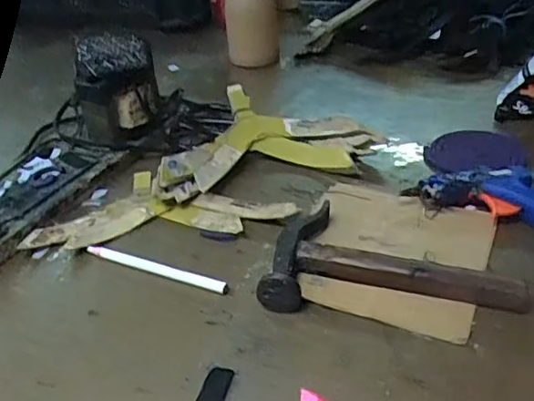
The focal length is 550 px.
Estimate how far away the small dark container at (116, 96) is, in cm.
61.6
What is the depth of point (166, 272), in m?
0.460
